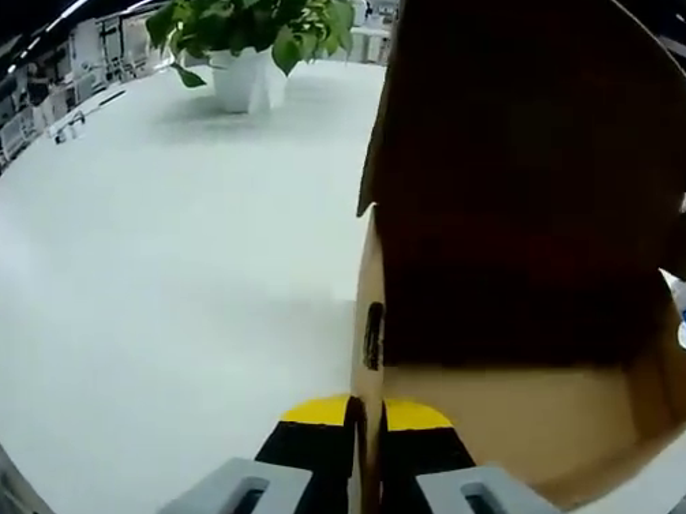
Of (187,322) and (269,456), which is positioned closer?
(269,456)

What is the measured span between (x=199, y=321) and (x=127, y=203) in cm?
21.4

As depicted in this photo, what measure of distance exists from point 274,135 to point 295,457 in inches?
16.15

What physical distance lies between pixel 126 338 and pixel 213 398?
9.4cm

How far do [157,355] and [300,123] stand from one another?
1.270 feet

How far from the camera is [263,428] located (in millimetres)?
149

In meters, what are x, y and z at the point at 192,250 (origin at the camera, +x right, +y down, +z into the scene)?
(-0.138, -0.007, 0.238)

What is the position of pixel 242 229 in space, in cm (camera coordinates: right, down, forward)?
(-9.5, -2.6, 25.9)

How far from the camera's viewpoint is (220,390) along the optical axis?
16.2 cm

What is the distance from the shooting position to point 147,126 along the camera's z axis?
43.3 centimetres

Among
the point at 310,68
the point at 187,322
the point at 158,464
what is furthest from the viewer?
the point at 310,68

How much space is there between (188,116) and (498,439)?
0.641 m

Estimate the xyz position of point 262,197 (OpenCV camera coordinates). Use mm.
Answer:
(-86, -63, 293)

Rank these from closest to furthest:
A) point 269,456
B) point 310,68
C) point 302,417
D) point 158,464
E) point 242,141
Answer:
point 269,456, point 302,417, point 158,464, point 242,141, point 310,68

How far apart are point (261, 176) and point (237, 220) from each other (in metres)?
0.077

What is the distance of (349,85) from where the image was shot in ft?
1.982

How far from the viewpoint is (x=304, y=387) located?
17.0 cm

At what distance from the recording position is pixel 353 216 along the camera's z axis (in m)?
0.282

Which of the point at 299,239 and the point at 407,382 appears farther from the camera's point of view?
the point at 299,239

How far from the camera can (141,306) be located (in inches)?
7.67

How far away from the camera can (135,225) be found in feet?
0.837

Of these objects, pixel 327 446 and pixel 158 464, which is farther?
pixel 158 464

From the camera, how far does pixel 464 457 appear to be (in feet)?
0.195
